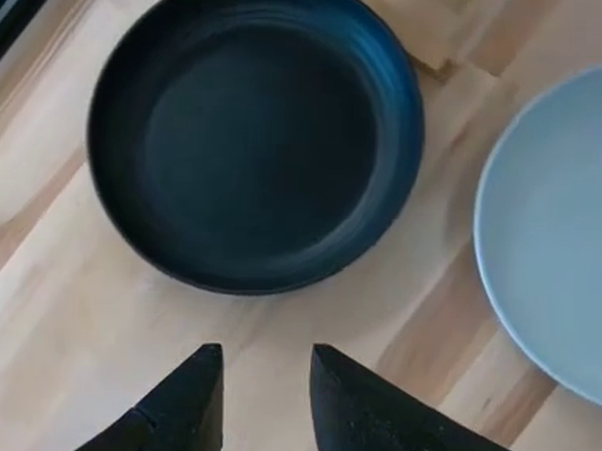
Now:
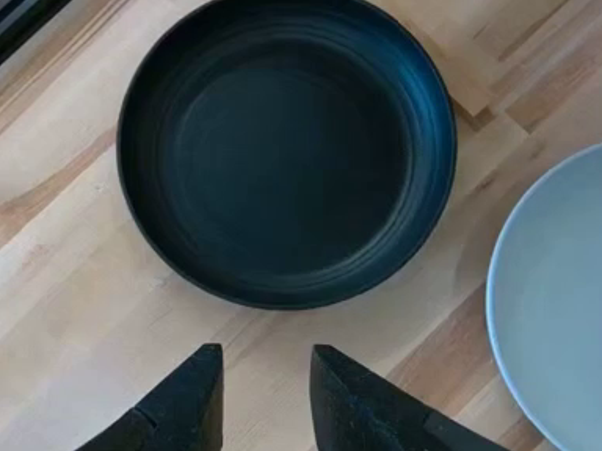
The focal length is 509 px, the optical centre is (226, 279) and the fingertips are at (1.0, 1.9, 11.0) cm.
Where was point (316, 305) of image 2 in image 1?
[308, 282]
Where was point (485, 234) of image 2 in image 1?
[467, 187]
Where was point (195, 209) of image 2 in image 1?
[174, 209]
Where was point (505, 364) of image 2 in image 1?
[506, 315]
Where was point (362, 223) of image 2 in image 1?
[342, 194]
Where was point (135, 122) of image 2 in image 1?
[103, 135]
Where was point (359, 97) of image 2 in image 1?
[318, 71]
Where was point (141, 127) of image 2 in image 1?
[109, 138]
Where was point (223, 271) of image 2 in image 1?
[210, 266]
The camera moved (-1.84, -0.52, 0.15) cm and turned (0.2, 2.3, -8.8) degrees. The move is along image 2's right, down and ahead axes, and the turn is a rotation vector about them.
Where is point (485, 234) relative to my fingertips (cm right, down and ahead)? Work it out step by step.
In image 1: (467, 187)
Lens distortion: small
With the camera's turn undone = (467, 187) rotated by (-0.2, -2.3, 8.8) degrees = (453, 226)
Parallax in x = 453 − 485 = -32 px
Pixels from centre = 453 − 226 = 227 px
Depth = (focal length × move right − pixels from centre × move ahead) / parallax = (509 × (-1.84) − 227 × 0.15) / (-32) = (-936.56 − 34.05) / (-32) = -970.61 / (-32) = 30.3 cm
Right of the camera = (x − centre x) × depth / focal length = (485 − 226) × 30.3 / 509 = 15.4 cm
Down from the camera = (y − centre y) × depth / focal length = (234 − 279) × 30.3 / 509 = -2.7 cm
Offset = (right, down, depth) − fingertips = (15.4, -2.7, 30.3) − (1.0, 1.9, 11.0) = (14.4, -4.6, 19.3) cm
Would the fingertips close on that exact spot? no
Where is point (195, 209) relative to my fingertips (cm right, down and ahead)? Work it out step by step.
In image 1: (174, 209)
Lens distortion: small
With the camera's turn undone = (174, 209) rotated by (-0.2, -2.3, 8.8) degrees = (165, 202)
Parallax in x = 165 − 195 = -30 px
Pixels from centre = 165 − 226 = -61 px
Depth = (focal length × move right − pixels from centre × move ahead) / parallax = (509 × (-1.84) − (-61) × 0.15) / (-30) = (-936.56 − (-9.15)) / (-30) = -927.41 / (-30) = 30.9 cm
Right of the camera = (x − centre x) × depth / focal length = (195 − 226) × 30.9 / 509 = -1.9 cm
Down from the camera = (y − centre y) × depth / focal length = (209 − 279) × 30.9 / 509 = -4.2 cm
Offset = (right, down, depth) − fingertips = (-1.9, -4.2, 30.9) − (1.0, 1.9, 11.0) = (-2.9, -6.1, 19.9) cm
Would the fingertips close on that exact spot? no
